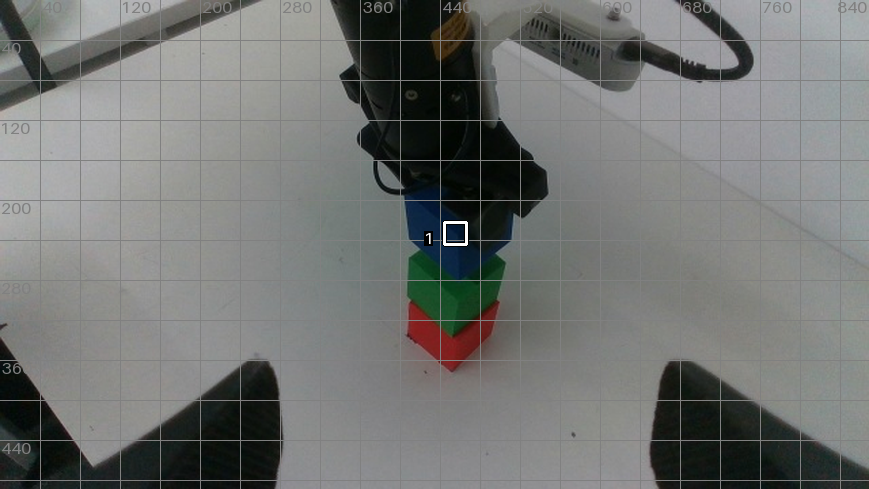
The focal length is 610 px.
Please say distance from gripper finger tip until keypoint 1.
25.5 cm
